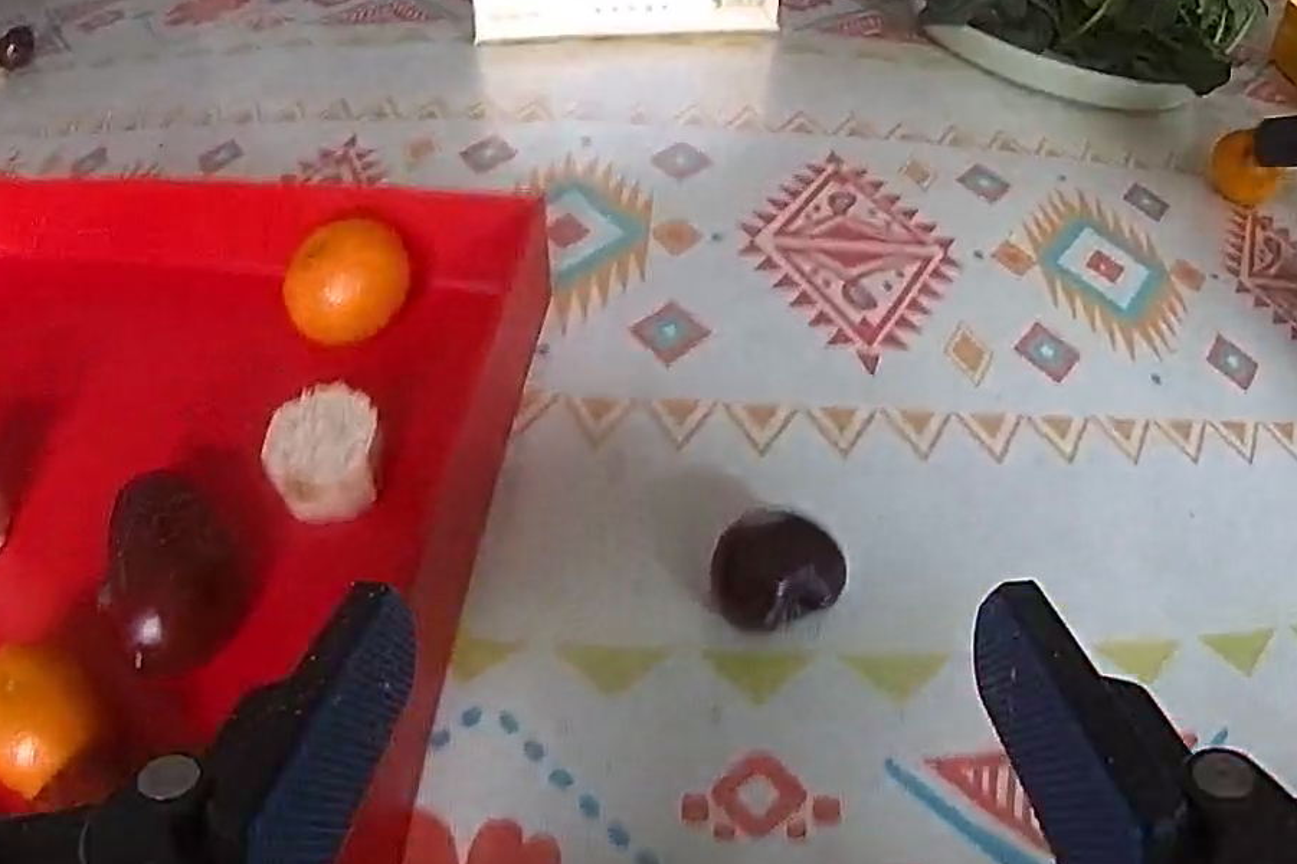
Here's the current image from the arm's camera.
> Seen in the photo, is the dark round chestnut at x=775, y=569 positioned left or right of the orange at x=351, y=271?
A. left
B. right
B.
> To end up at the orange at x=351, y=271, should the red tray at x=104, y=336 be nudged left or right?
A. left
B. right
B.
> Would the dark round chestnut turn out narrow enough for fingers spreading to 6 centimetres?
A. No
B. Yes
B.
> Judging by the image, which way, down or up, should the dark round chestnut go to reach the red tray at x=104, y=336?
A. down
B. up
B.
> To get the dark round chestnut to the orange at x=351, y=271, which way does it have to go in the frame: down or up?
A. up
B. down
A.
